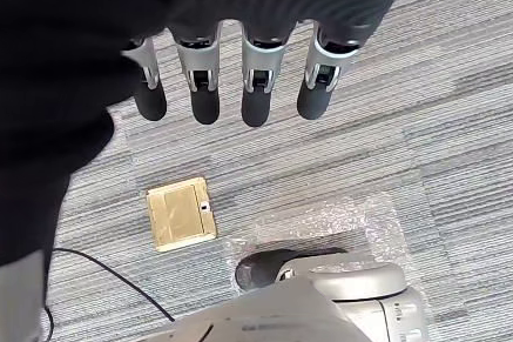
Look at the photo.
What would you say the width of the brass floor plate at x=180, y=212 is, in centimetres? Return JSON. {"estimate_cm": 11.1}
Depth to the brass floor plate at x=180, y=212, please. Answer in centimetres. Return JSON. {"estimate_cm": 62.5}
